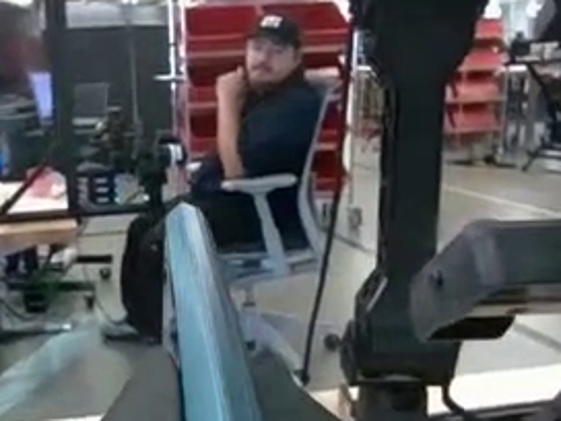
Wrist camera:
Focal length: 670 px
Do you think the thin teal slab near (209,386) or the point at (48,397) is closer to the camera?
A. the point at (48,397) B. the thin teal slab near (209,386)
B
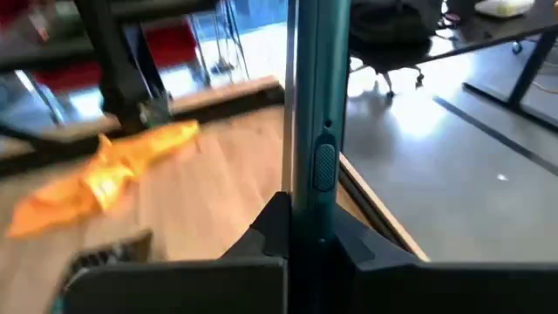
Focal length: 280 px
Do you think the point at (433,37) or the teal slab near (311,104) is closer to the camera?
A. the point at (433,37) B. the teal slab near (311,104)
B
